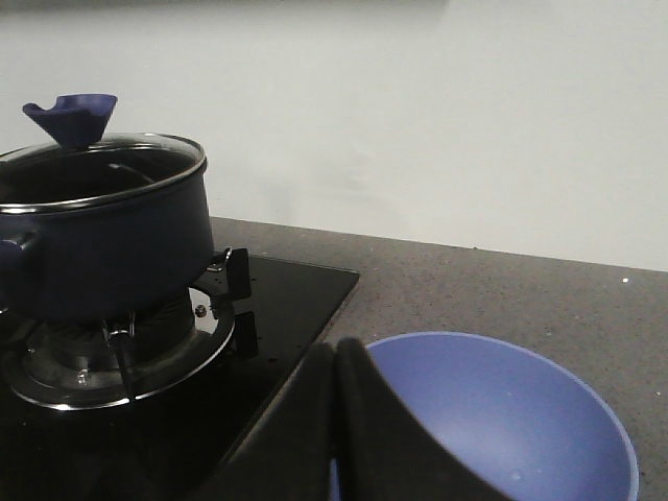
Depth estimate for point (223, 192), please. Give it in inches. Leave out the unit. 26.9
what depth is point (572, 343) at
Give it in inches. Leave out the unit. 16.5
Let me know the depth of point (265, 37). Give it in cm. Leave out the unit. 57.4
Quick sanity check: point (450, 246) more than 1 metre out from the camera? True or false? False.
